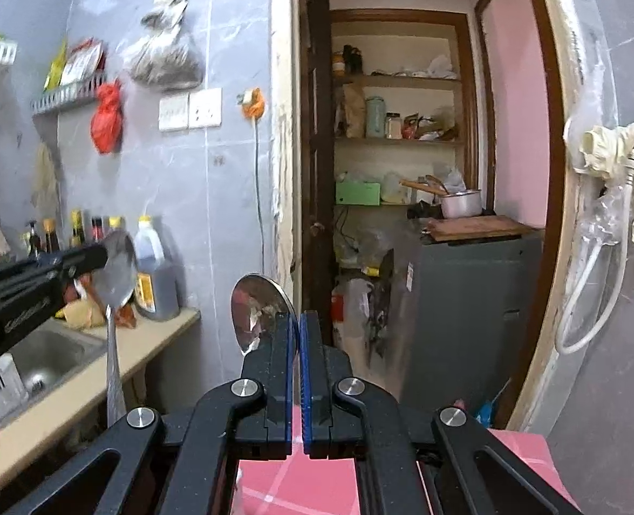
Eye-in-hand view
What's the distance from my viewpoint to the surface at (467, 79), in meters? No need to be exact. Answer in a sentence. From the viewpoint of this photo, the surface at (467, 79) is 1.57 m away.
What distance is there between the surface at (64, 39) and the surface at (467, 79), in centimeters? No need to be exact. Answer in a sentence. Between the surface at (64, 39) and the surface at (467, 79), the distance is 193 cm.
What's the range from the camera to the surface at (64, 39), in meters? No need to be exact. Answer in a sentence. The depth of the surface at (64, 39) is 0.64 m.
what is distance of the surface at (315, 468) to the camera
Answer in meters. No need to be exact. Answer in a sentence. In camera coordinates, the surface at (315, 468) has a depth of 0.37 m.
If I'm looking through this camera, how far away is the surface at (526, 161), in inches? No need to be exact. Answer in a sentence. The depth of the surface at (526, 161) is 45 in.
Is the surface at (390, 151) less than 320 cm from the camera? Yep
